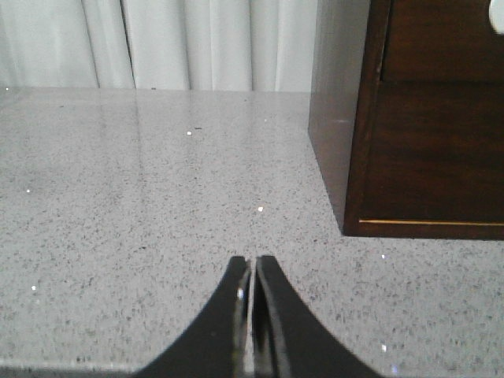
**With pixel x increasing to the right, is the image centre's x minus the drawer located at (442,39)'s x-coordinate positive or negative?
Options: positive | negative**
negative

**Sorting the image centre and the white U-shaped handle located at (496,12) by x ascending, which comes first, the object or the centre?
Options: the centre | the object**
the centre

**Compared with the right side of the image, does the left side show less or more of the white U-shaped handle located at (496,12)?
Options: less | more**
less

